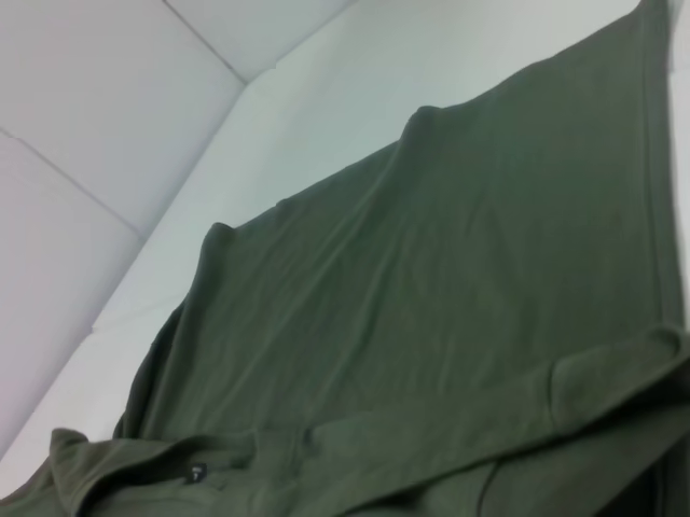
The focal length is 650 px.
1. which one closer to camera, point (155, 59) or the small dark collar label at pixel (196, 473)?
The small dark collar label at pixel (196, 473), it seems.
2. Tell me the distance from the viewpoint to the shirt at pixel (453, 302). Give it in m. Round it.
Roughly 0.37 m from the viewpoint.
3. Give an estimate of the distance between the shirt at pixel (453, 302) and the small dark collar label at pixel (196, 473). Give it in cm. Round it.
Estimated: 21 cm.
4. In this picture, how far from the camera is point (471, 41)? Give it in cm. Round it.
62 cm or so.
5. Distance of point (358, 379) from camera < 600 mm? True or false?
True.
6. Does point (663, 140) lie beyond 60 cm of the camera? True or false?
False.
